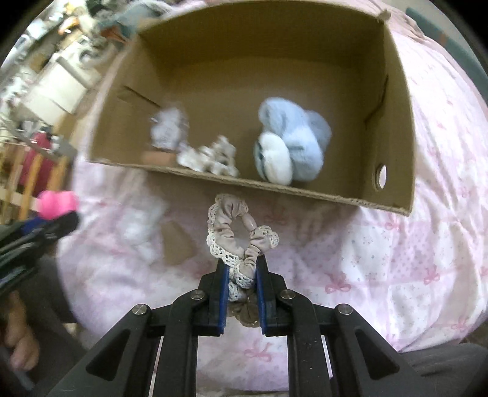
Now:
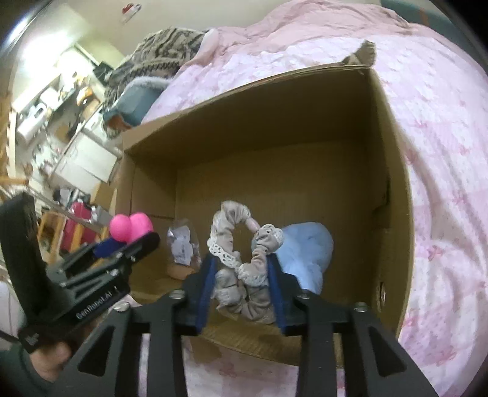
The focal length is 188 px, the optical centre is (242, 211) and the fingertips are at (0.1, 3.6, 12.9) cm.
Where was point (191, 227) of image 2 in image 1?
[182, 110]
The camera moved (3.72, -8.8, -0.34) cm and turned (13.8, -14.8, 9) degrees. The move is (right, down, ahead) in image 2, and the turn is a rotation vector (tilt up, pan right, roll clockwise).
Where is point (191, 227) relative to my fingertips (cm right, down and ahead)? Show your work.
In image 1: (182, 110)
Lens distortion: too large to triangulate
Depth by eye ≈ 25.7 cm
Right of the camera ≈ -7.2 cm
Down from the camera ≈ 2.2 cm
Offset = (right, down, depth) - fingertips = (-7.2, 2.2, 25.7) - (0.1, 3.6, 12.9) = (-7.3, -1.4, 12.8) cm
Is that point where the fingertips would close? no
